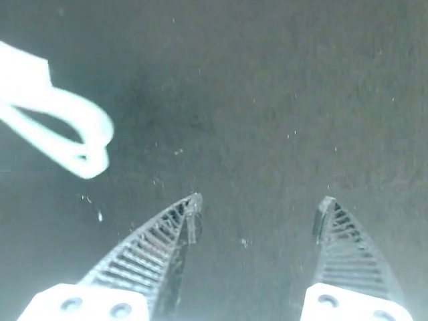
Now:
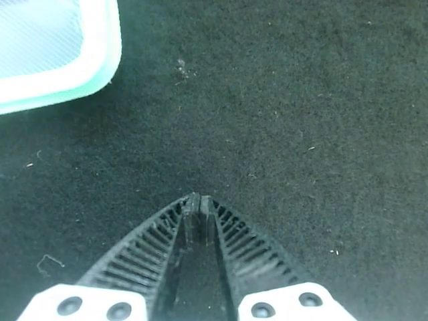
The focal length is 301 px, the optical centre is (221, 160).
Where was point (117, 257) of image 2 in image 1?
on the gripper
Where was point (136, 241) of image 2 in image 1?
on the gripper
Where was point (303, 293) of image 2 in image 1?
on the gripper
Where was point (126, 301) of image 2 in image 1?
on the gripper
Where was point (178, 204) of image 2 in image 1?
on the gripper
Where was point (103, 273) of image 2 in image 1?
on the gripper
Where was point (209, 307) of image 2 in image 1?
out of view
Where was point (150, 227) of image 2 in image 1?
on the gripper
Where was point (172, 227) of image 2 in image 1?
on the gripper
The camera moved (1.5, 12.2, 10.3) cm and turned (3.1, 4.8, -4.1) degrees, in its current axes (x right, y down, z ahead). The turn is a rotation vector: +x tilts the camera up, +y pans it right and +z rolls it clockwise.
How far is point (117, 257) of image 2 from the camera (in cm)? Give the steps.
Same point in image 1: it moves with the camera, so can't triangulate
Estimated depth ≈ 9.4 cm
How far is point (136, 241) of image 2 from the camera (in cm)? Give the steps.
Same point in image 1: it moves with the camera, so can't triangulate
Estimated depth ≈ 10.1 cm
